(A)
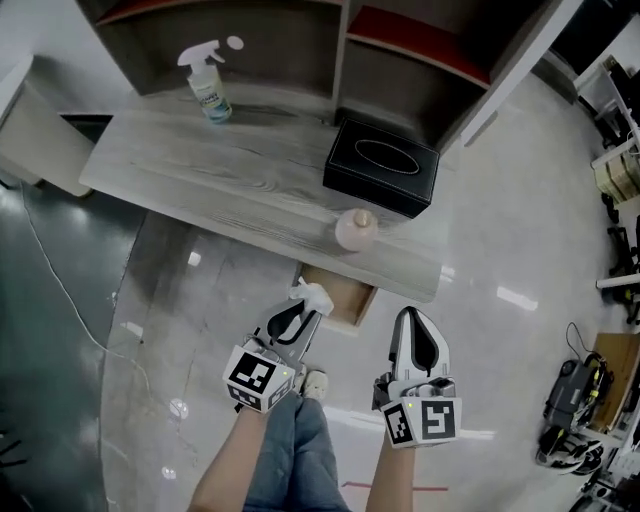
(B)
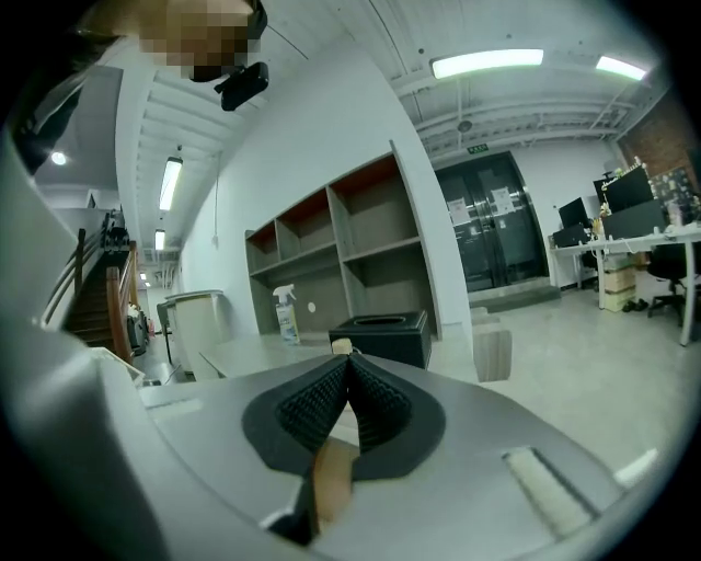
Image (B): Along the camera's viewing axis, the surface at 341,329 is 37 cm out.
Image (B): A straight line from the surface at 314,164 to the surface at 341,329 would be 78 cm long.
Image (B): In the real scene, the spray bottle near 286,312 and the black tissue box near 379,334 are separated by 42 cm, point to point.
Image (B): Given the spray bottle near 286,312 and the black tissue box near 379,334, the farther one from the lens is the spray bottle.
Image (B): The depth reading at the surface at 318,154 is 71 cm.
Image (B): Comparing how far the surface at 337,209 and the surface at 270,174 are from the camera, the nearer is the surface at 337,209.
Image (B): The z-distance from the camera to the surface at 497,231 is 226 cm.
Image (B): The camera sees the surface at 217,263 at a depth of 143 cm.
